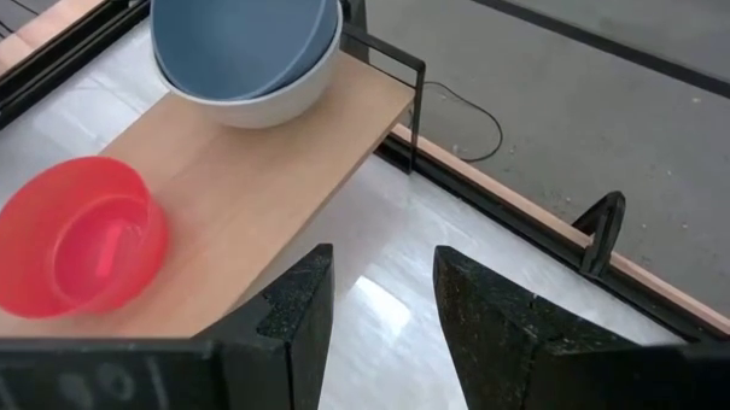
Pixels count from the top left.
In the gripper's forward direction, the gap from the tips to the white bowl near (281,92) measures 17.3 cm.
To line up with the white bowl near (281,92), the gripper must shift left.
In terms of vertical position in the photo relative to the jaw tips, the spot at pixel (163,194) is further up.
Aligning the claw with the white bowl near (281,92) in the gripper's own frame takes 5.6 cm left and 3.0 cm up.
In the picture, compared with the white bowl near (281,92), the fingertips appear lower.
